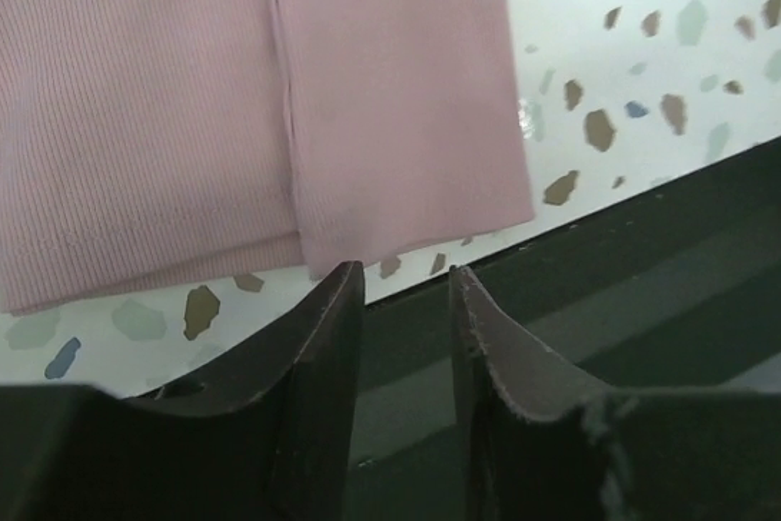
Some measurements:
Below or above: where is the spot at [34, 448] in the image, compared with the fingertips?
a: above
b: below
b
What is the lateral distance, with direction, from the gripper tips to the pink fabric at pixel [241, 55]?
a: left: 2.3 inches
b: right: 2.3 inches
a
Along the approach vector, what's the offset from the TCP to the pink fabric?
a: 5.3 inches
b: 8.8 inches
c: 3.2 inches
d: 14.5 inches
c
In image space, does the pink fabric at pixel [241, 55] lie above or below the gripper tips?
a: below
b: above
b
